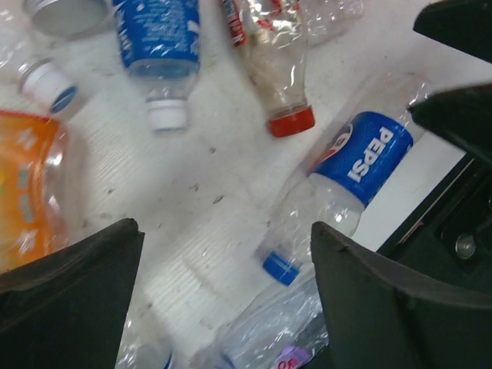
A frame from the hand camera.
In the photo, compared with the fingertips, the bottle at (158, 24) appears higher.
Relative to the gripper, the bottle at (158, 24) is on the left.
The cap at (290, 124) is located 16.0 cm from the end effector's fingertips.
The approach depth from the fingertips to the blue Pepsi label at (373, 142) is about 13.1 cm.
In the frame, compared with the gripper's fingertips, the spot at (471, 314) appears lower.
